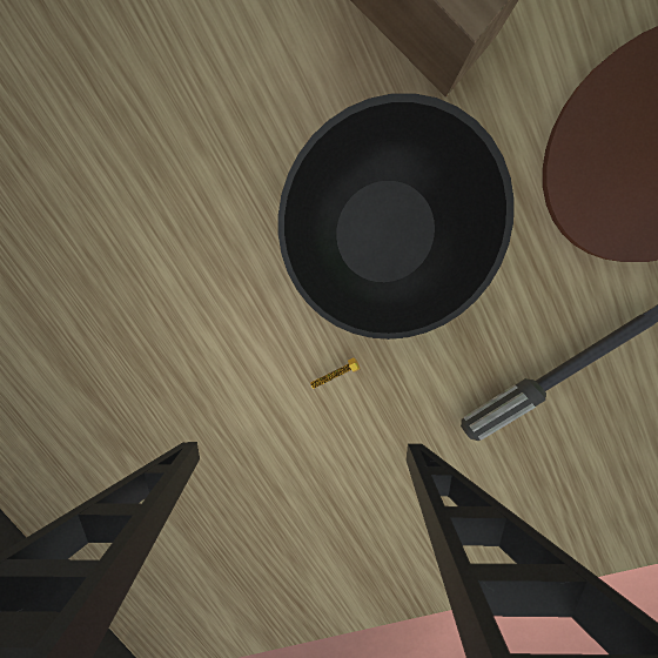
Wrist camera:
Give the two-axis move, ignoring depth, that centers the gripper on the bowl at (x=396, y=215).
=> 4.6 cm to the right / 8.3 cm up
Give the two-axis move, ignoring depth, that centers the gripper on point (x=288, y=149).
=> 1.4 cm to the left / 11.8 cm up
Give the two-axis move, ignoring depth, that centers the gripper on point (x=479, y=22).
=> 6.4 cm to the right / 14.7 cm up
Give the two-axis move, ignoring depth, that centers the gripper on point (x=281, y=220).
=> 1.3 cm to the left / 7.9 cm up
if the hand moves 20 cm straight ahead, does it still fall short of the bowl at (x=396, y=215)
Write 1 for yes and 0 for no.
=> 0
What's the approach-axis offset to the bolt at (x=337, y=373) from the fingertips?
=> ~8.5 cm
